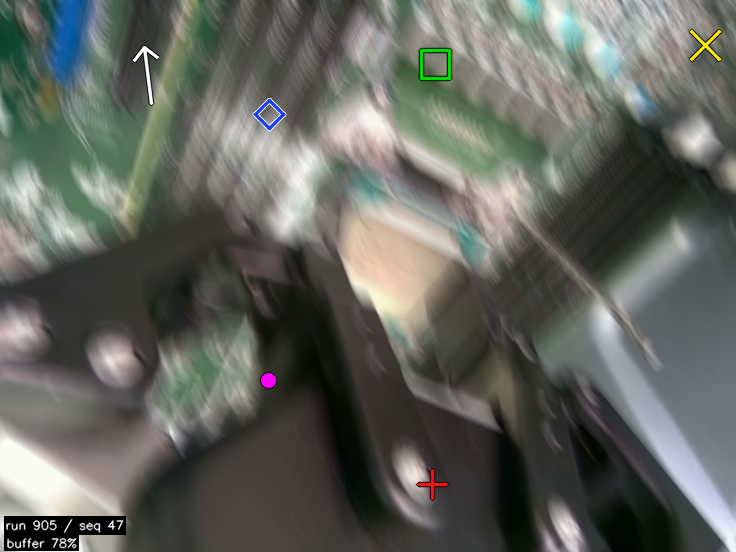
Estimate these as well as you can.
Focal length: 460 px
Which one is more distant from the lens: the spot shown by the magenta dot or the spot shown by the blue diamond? That would be the spot shown by the blue diamond.
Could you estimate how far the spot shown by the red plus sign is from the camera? Roughly 6.3 cm from the viewpoint.
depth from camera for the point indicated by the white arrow 12.6 cm, roughly.
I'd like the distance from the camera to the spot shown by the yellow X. I'd estimate 13.2 cm.
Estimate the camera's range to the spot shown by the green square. 13.0 cm or so.
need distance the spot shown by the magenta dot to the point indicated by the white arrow Around 9.8 cm.
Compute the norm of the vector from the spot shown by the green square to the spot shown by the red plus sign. They're about 11.2 cm apart.
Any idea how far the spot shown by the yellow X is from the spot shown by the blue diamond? Straight line: 13.1 cm.
